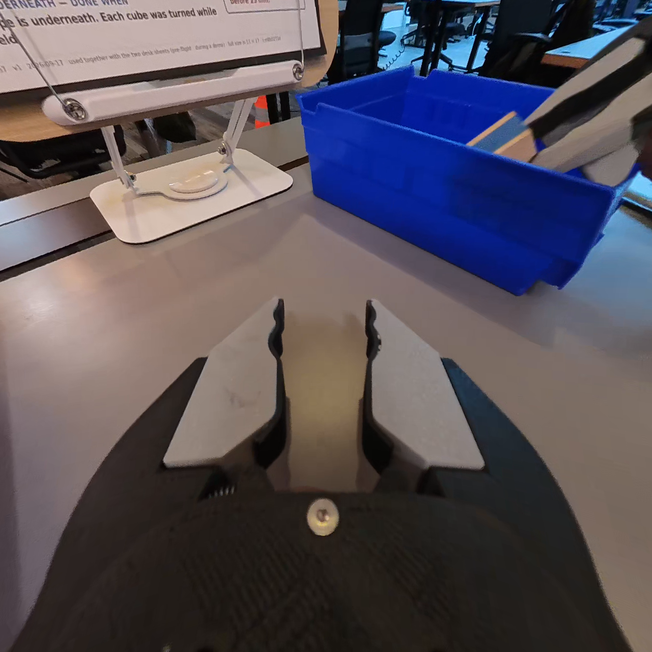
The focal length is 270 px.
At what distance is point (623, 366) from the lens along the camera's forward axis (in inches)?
7.97

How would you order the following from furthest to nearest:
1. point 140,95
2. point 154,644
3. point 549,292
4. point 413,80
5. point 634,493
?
point 413,80, point 549,292, point 140,95, point 634,493, point 154,644

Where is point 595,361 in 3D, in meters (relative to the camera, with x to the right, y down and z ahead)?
(0.202, 0.027, 0.205)

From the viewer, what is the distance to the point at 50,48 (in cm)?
17.3

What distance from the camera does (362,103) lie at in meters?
0.341

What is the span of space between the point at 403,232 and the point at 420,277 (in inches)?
2.38

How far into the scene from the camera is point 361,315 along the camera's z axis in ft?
0.762

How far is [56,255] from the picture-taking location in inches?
11.27

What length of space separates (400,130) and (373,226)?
0.104 m

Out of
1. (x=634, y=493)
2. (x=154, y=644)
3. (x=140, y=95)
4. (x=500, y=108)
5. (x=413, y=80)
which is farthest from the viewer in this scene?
(x=413, y=80)

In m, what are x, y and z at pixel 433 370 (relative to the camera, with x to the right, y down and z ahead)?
(0.035, 0.014, 0.088)

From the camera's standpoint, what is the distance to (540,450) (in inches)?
6.57

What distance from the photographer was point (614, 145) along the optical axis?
17.3 centimetres

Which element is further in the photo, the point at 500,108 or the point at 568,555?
the point at 500,108

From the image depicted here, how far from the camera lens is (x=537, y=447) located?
0.168 metres

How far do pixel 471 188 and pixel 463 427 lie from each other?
209 mm

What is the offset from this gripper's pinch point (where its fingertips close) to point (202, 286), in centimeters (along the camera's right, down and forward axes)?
(-11.4, -2.2, 10.0)

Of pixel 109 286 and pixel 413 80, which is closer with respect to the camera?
pixel 109 286

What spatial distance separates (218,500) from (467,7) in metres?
4.738

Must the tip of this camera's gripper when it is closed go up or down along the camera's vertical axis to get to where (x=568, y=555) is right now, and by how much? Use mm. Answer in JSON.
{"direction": "down", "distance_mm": 55}

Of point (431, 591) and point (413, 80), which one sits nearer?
point (431, 591)

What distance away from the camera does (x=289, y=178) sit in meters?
0.379

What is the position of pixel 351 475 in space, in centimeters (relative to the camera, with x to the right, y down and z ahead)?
(1.5, 8.7, 15.8)

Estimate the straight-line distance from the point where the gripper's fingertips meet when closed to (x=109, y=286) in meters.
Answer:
0.223

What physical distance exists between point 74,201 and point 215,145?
8.95 inches

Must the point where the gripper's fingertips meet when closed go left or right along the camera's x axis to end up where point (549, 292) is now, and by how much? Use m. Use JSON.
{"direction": "right", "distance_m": 0.205}

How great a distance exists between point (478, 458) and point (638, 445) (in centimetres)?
19.4
